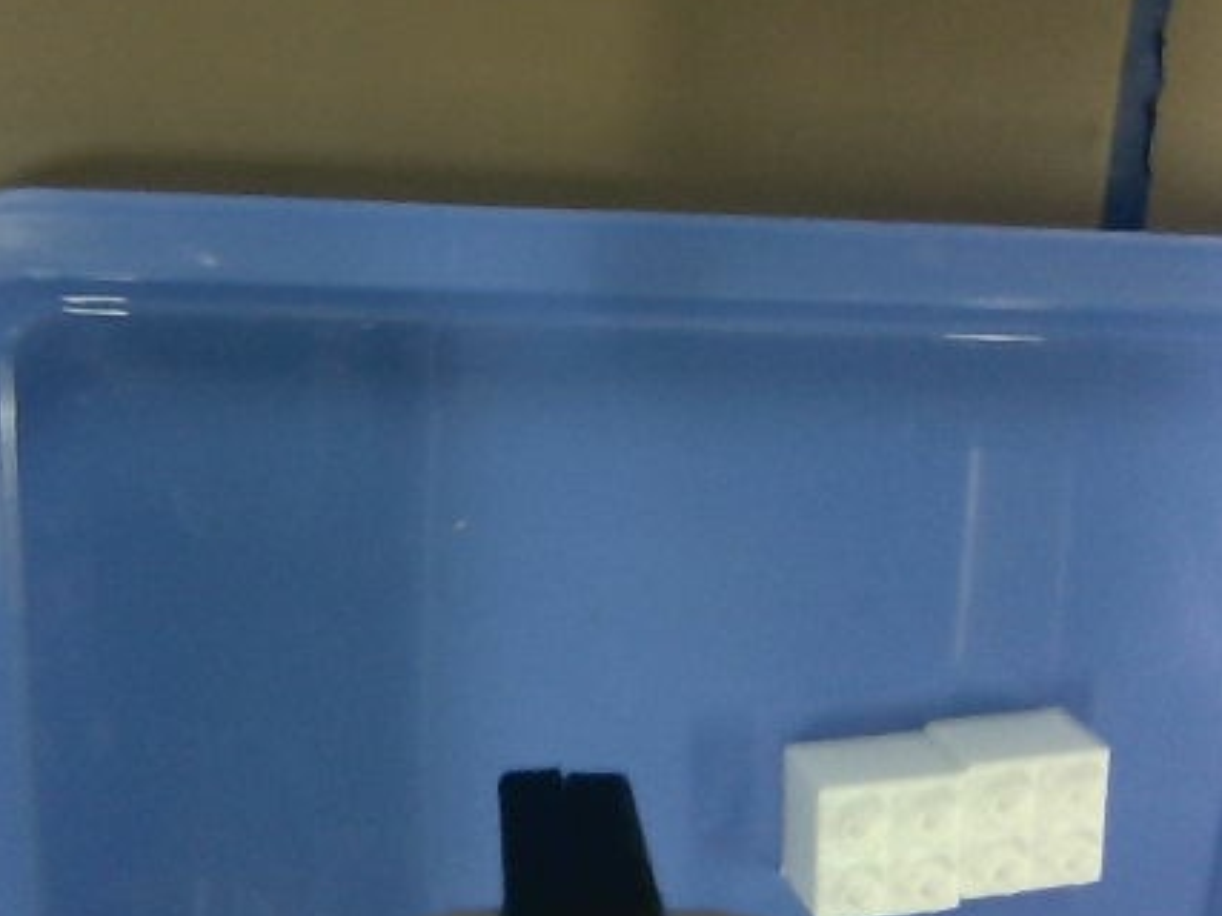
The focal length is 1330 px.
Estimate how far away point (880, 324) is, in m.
0.268
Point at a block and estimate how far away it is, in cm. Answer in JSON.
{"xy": [868, 800], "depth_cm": 27.3}
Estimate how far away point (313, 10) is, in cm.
24.2
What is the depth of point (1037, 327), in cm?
27.3
